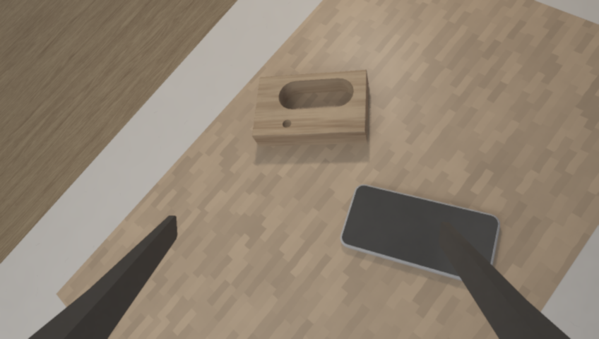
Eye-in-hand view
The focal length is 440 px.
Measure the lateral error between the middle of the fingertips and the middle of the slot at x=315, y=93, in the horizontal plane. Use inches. About 9 inches
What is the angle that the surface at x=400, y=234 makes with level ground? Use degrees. About 0 degrees
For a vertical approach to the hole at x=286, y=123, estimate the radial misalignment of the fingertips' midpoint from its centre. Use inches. About 8 inches
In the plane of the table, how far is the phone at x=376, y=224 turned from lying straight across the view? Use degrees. About 19 degrees
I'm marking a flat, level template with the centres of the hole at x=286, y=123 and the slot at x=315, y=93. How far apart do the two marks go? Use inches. About 2 inches
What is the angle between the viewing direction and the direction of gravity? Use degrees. About 27 degrees
